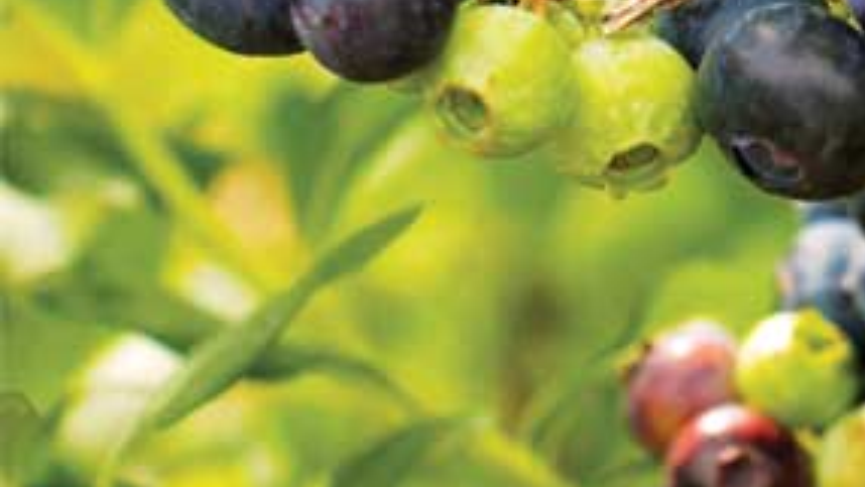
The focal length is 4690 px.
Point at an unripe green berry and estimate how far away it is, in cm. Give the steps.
Position in the image: (503, 80)
Opposite edges: (470, 152), (539, 13)
Size in the image = √((539 − 470)² + (152 − 13)²) = 155 px
Physical size ≈ 1.1 cm
Depth = focal length × physical size / size in the image = 4690 × 1.1 / 155 = 33.3 cm
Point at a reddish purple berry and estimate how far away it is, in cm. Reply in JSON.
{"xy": [736, 479], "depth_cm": 44.0}
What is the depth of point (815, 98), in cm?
34.1
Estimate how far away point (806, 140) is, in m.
0.341
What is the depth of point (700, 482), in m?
0.441
